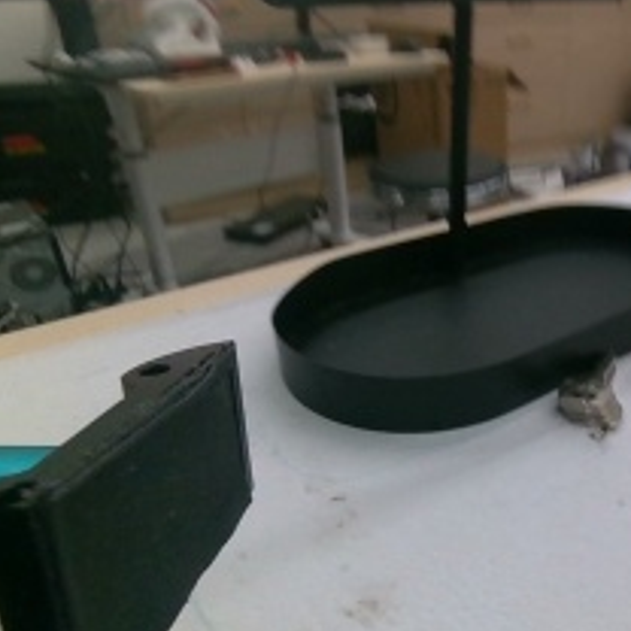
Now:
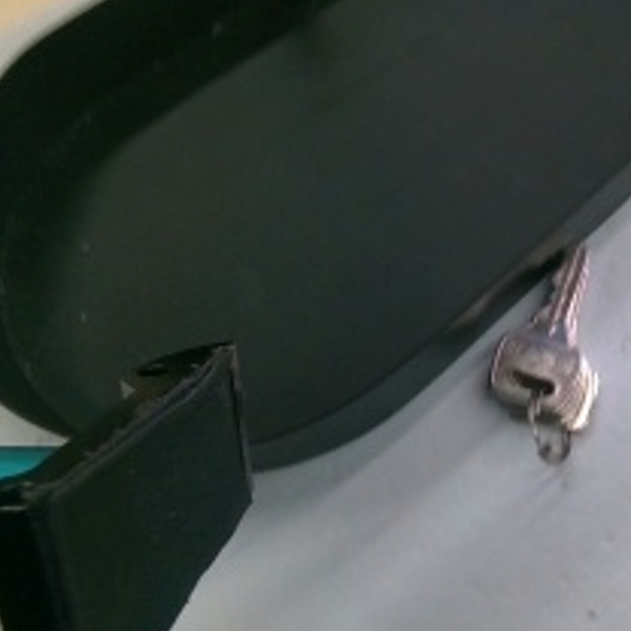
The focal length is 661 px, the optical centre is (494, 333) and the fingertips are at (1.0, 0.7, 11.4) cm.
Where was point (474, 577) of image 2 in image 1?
[546, 483]
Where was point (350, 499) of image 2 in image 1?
[471, 447]
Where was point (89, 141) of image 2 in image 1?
[337, 312]
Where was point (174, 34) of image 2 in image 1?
[388, 277]
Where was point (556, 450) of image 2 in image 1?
[598, 435]
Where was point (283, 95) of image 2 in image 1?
[442, 304]
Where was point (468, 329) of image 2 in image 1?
[538, 374]
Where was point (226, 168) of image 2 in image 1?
[408, 325]
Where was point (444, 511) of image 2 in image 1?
[528, 455]
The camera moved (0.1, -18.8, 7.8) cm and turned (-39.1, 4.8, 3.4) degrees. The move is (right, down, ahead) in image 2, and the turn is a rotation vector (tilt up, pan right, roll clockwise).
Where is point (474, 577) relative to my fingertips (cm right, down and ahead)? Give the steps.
Same point in image 1: (546, 483)
Lens distortion: small
Without the rotation = (546, 483) rotated by (39.1, -4.8, -3.4) degrees = (485, 4)
Shift in y = 4 - 577 = -573 px
Pixels from centre = 4 - 333 = -329 px
Depth = (focal length × move down - pixels from centre × move ahead) / shift = (661 × (-18.8) - (-329) × 7.8) / (-573) = (-12426.8 - (-2566.2)) / (-573) = -9860.6 / (-573) = 17.2 cm
Right of the camera = (x - centre x) × depth / focal length = (474 - 494) × 17.2 / 661 = -0.5 cm
Down from the camera = (y - centre y) × depth / focal length = (577 - 333) × 17.2 / 661 = 6.3 cm
From the fingertips = (right, down, depth) - fingertips = (-0.5, 6.3, 17.2) - (1.0, 0.7, 11.4) = (-1.5, 5.6, 5.8) cm
Between the fingers? no
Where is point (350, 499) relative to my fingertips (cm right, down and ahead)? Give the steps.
Same point in image 1: (471, 447)
Lens distortion: small
Without the rotation = (471, 447) rotated by (39.1, -4.8, -3.4) degrees = (399, -36)
Shift in y = -36 - 499 = -535 px
Pixels from centre = -36 - 333 = -369 px
Depth = (focal length × move down - pixels from centre × move ahead) / shift = (661 × (-18.8) - (-369) × 7.8) / (-535) = (-12426.8 - (-2878.2)) / (-535) = -9548.6 / (-535) = 17.8 cm
Right of the camera = (x - centre x) × depth / focal length = (350 - 494) × 17.8 / 661 = -3.9 cm
Down from the camera = (y - centre y) × depth / focal length = (499 - 333) × 17.8 / 661 = 4.5 cm
From the fingertips = (right, down, depth) - fingertips = (-3.9, 4.5, 17.8) - (1.0, 0.7, 11.4) = (-4.9, 3.8, 6.4) cm
Between the fingers? no
